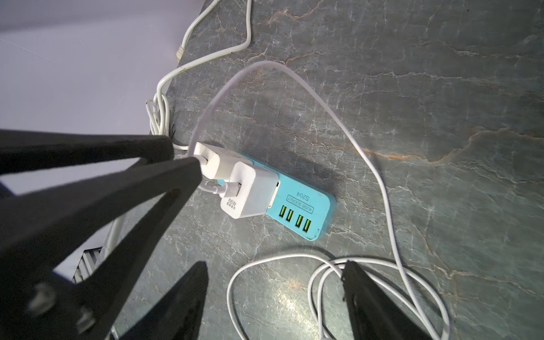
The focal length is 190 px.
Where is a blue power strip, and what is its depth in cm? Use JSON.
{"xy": [303, 207], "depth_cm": 20.1}
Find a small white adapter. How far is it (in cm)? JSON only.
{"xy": [257, 181], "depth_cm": 18.7}
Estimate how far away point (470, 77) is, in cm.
17.3
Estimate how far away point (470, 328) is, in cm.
15.4
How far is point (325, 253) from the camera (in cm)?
21.2
